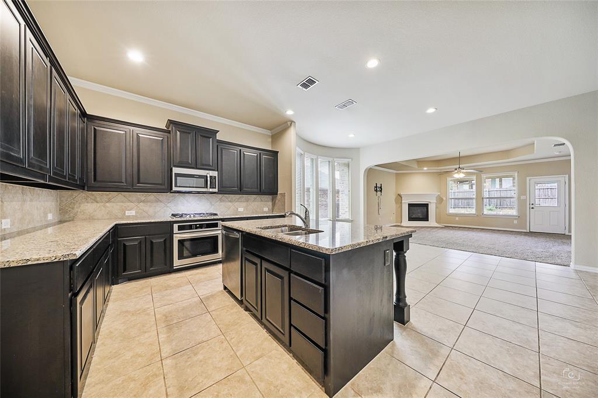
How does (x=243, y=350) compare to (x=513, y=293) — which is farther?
(x=513, y=293)

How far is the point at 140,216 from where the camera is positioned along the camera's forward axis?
350 cm

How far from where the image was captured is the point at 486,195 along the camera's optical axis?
8.78 m

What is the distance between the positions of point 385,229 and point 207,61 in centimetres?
286

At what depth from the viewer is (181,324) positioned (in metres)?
2.01

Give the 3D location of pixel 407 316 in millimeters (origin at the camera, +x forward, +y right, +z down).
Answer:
(2092, 1079, 1166)

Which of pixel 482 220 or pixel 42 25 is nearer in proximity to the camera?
pixel 42 25

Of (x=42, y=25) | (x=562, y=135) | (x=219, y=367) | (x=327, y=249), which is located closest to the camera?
(x=327, y=249)

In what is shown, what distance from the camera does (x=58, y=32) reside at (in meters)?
2.19

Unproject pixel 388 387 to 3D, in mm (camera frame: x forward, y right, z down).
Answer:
(1338, 564, 1197)

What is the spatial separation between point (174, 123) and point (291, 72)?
81.8 inches

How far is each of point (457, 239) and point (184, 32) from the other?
788 cm

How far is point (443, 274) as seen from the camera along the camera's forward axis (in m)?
3.40

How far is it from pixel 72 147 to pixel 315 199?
503cm

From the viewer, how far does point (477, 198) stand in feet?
29.3

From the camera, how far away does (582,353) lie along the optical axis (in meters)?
1.63

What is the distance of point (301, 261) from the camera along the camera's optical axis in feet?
4.81

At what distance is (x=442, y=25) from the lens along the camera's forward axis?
2.11 meters

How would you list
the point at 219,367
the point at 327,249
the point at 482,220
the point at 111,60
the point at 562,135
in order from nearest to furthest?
the point at 327,249
the point at 219,367
the point at 111,60
the point at 562,135
the point at 482,220

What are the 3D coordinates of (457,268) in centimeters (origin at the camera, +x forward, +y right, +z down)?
(371, 278, 123)

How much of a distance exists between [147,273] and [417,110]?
5.40 metres

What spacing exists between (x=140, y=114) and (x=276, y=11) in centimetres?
292
